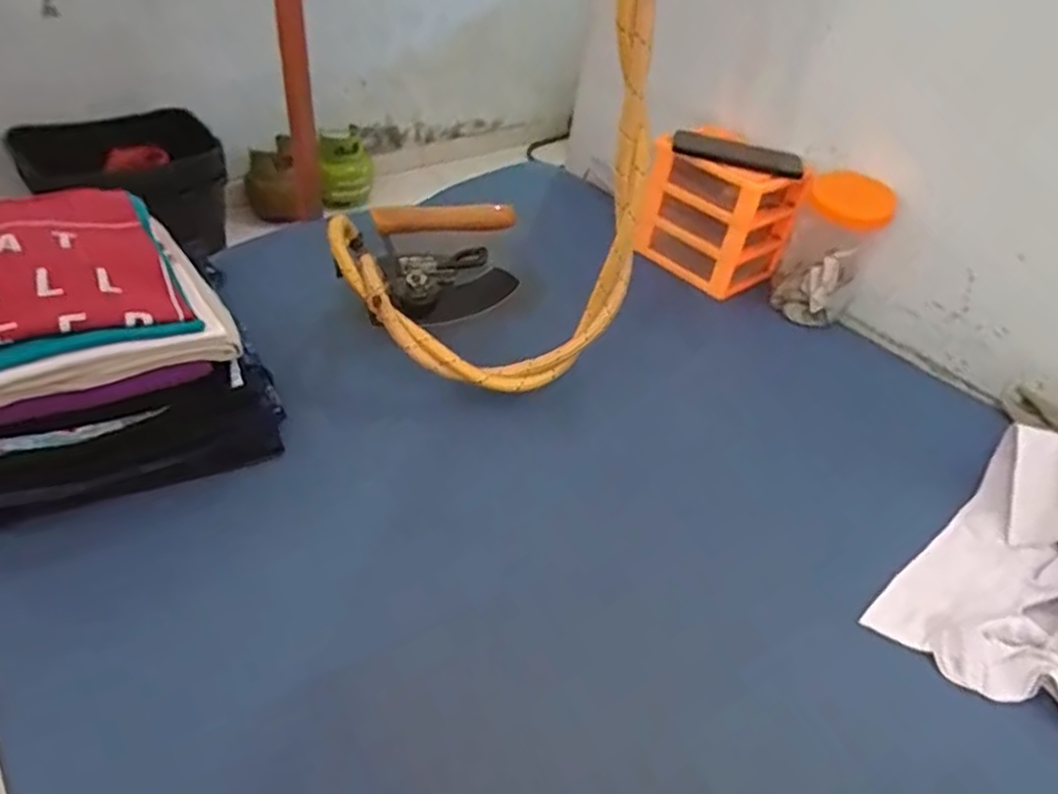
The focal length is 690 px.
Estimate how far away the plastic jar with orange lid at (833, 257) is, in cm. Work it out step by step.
Opposite edges: (864, 174), (790, 322)
Real size across the view ≈ 21.0 cm
Size in pixels = √((864 − 790)² + (322 − 174)²) = 165 px
Distance from the camera = focal length × real size ÷ size in pixels = 690 × 21.0 ÷ 165 = 87.8 cm
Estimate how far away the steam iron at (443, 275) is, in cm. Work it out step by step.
Opposite edges: (368, 213), (516, 214)
Real size across the view ≈ 18.1 cm
Size in pixels = √((516 − 368)² + (214 − 213)²) = 148 px
Distance from the camera = focal length × real size ÷ size in pixels = 690 × 18.1 ÷ 148 = 84.4 cm
